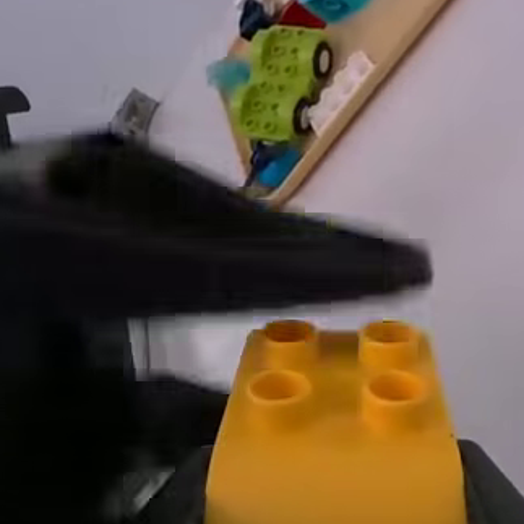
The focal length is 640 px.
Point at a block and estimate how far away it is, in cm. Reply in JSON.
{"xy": [336, 523], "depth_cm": 7.3}
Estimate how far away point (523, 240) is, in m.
0.300
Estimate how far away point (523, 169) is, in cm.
31.6
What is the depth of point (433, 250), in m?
0.343
